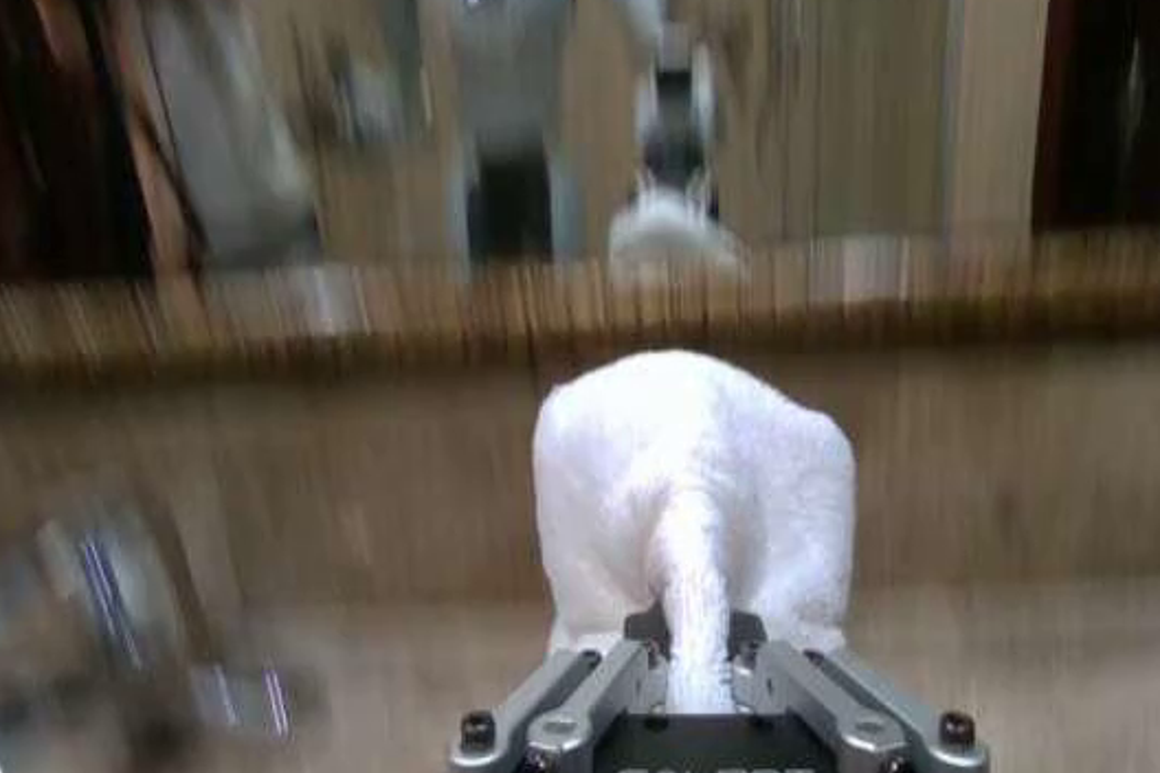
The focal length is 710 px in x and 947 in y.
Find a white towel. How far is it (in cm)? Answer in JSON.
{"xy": [695, 493], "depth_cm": 19.5}
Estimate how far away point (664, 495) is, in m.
0.197
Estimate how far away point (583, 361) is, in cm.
40.1
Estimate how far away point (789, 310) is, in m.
0.378
